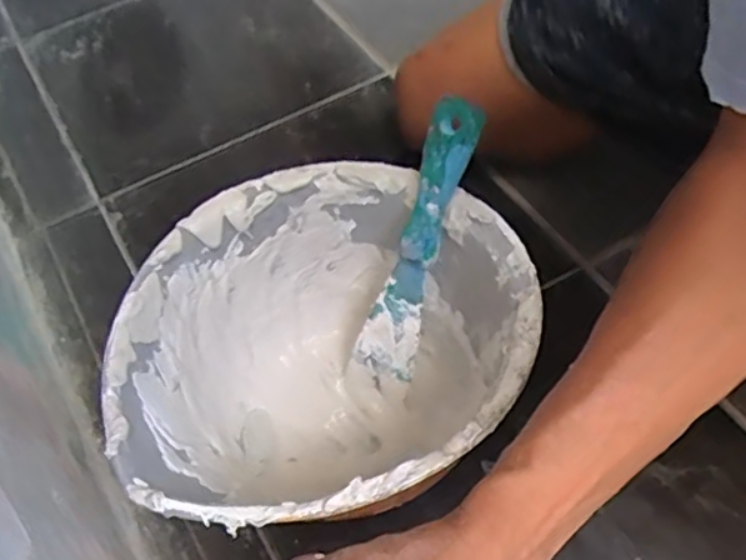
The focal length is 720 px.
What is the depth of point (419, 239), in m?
0.432
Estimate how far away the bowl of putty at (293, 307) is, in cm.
43.5
